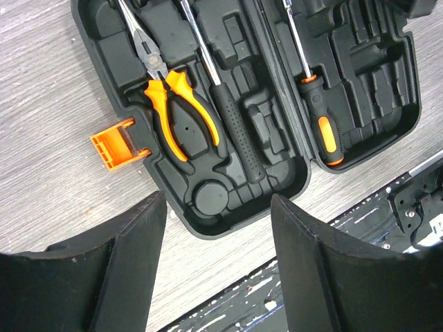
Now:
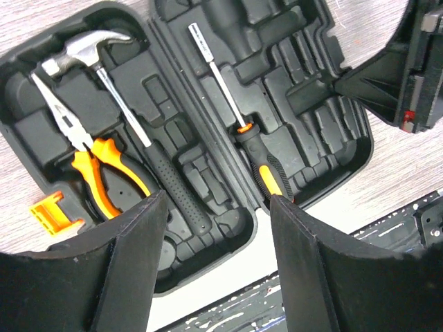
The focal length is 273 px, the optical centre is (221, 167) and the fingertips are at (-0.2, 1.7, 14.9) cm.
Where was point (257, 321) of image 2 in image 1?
[241, 321]
